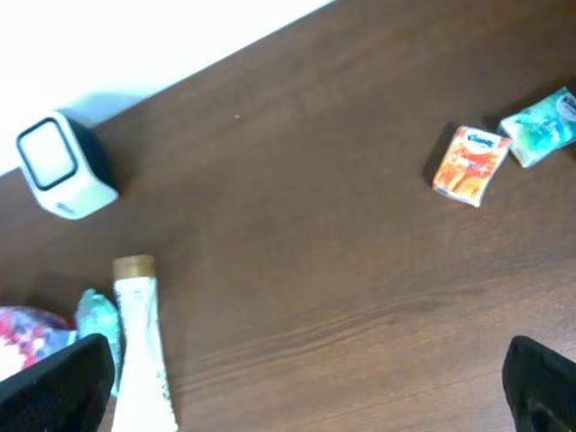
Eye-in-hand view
If a robot used the mint-green soft packet at pixel (97, 318)'s position as its estimate of where the orange pack is, which way would that estimate be off in the image, right or left?

left

If a cover slid in from the right edge of the image, would the orange pack be hidden before or after the white tube?

before

In a NumPy image array indexed as img[row, col] with row 0 at the top, is the row index of the mint-green soft packet at pixel (97, 318) smaller than that of the white tube?

yes

Suppose the planner mirrors the frame horizontally. Which side, right or left, holds the mint-green soft packet at pixel (97, 318)?

right

To shove the white tube toward the middle of the image, which side of it do you press on, left or right?

left

